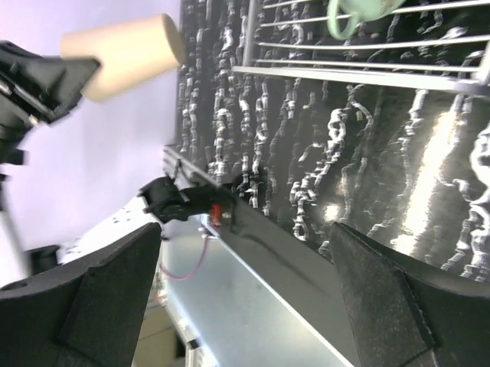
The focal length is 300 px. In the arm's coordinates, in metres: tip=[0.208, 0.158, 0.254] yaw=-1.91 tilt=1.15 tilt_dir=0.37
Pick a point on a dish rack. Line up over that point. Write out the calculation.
Dish rack: pixel (347, 76)
Going straight down, the gripper lands at: (454, 189)
Gap right in the picture ≈ -0.054 m
Gap up in the picture ≈ 0.104 m
Picture right, in the arm's axes = (cos(yaw), sin(yaw)) = (cos(-1.91), sin(-1.91)) = (-0.333, -0.943)
Picture up, in the arm's axes = (-sin(yaw), cos(yaw)) = (0.943, -0.333)
Move = gap right × picture right + gap up × picture up = -0.054 × (-0.333, -0.943) + 0.104 × (0.943, -0.333) = (0.116, 0.016) m
Target = tip + move = (0.208, 0.158) + (0.116, 0.016) = (0.324, 0.174) m
Distance to move = √(0.116² + 0.016²) = 0.117 m
Already lined up (within 0.02 m)? 0.117 ≥ 0.02, so no
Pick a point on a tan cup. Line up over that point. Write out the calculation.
Tan cup: pixel (135, 51)
Going straight down, the gripper lands at: (454, 189)
Gap right in the picture ≈ -0.247 m
Gap up in the picture ≈ 0.155 m
Picture right, in the arm's axes = (cos(yaw), sin(yaw)) = (cos(-1.91), sin(-1.91)) = (-0.333, -0.943)
Picture up, in the arm's axes = (-sin(yaw), cos(yaw)) = (0.943, -0.333)
Move = gap right × picture right + gap up × picture up = -0.247 × (-0.333, -0.943) + 0.155 × (0.943, -0.333) = (0.228, 0.181) m
Target = tip + move = (0.208, 0.158) + (0.228, 0.181) = (0.436, 0.339) m
Distance to move = √(0.228² + 0.181²) = 0.291 m
Already lined up (within 0.02 m)? 0.291 ≥ 0.02, so no
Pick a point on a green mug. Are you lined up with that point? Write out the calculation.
Green mug: pixel (363, 11)
Going straight down, the gripper lands at: (454, 189)
Gap right in the picture ≈ -0.055 m
Gap up in the picture ≈ 0.165 m
Picture right, in the arm's axes = (cos(yaw), sin(yaw)) = (cos(-1.91), sin(-1.91)) = (-0.333, -0.943)
Picture up, in the arm's axes = (-sin(yaw), cos(yaw)) = (0.943, -0.333)
Move = gap right × picture right + gap up × picture up = -0.055 × (-0.333, -0.943) + 0.165 × (0.943, -0.333) = (0.174, -0.003) m
Target = tip + move = (0.208, 0.158) + (0.174, -0.003) = (0.382, 0.155) m
Distance to move = √(0.174² + (-0.003)²) = 0.174 m
Lined up (within 0.02 m)? 0.174 ≥ 0.02, so no
